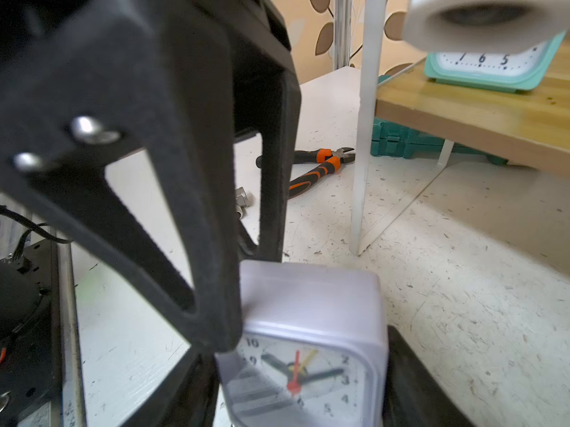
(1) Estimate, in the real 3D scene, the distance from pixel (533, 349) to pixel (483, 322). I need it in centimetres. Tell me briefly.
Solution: Looks like 3 centimeters.
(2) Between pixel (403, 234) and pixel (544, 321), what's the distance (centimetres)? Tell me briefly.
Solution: roughly 13 centimeters
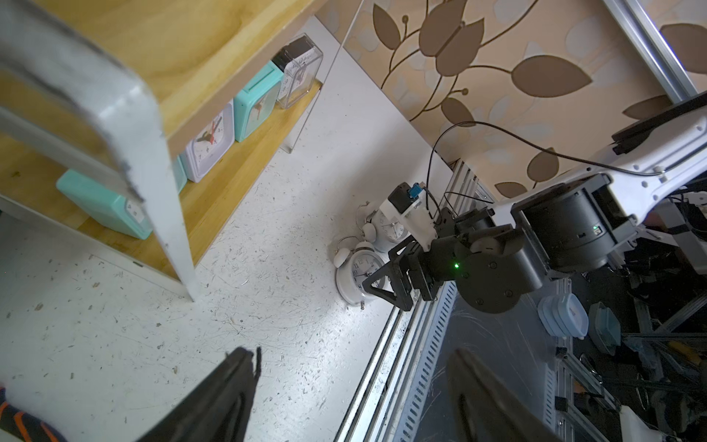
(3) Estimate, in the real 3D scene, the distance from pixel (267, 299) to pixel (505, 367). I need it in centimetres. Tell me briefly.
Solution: Looks like 56 centimeters.
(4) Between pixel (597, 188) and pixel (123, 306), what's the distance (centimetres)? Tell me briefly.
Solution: roughly 53 centimeters
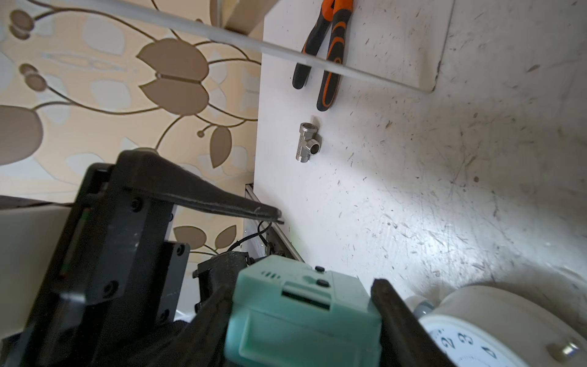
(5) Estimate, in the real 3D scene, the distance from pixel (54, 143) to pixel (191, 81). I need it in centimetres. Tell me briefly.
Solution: Looks like 29 centimeters.
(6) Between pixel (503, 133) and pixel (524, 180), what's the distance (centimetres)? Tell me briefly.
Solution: roughly 3 centimeters
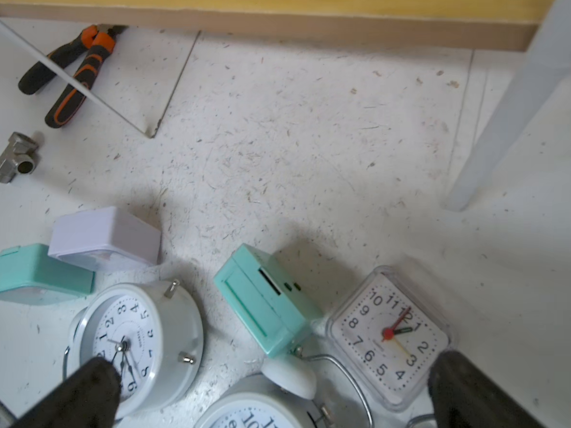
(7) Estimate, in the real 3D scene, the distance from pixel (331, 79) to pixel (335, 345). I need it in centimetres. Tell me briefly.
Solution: Looks like 21 centimeters.
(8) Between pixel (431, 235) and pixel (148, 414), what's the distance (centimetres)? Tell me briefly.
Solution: roughly 25 centimeters
